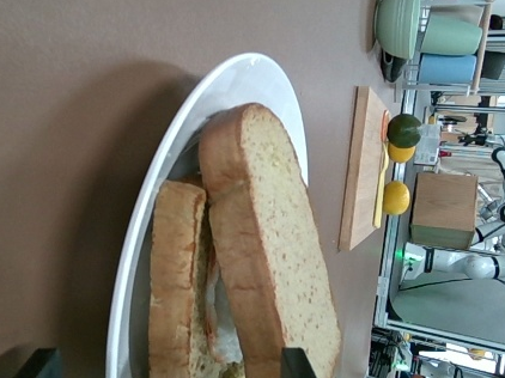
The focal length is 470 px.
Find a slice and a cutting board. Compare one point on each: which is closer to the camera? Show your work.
Slice: at (261, 214), depth ≈ 17.4 cm
Cutting board: at (365, 159), depth ≈ 71.3 cm
Depths: 17.4 < 71.3
Closer: slice
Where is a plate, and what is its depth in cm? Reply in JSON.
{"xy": [250, 77], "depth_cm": 22.6}
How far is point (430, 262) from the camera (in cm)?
245.1
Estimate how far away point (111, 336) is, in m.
0.14
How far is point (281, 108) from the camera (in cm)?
26.5
